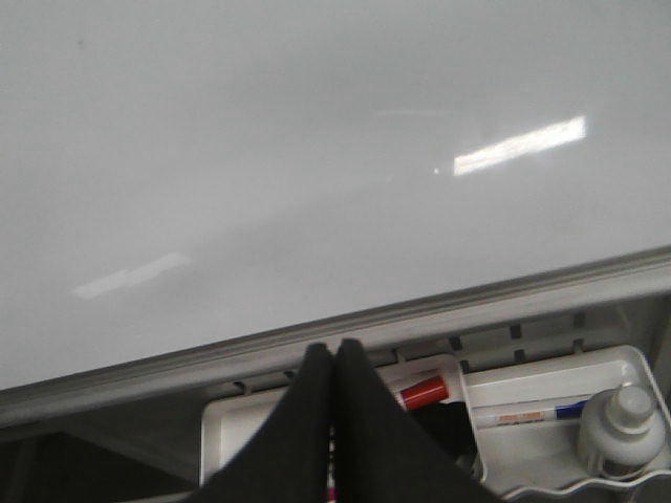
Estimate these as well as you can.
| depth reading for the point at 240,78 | 23.1 cm |
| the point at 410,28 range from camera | 21.5 cm |
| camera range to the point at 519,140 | 21.3 cm |
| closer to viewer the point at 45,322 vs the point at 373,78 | The point at 373,78 |
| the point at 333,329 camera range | 24.1 cm |
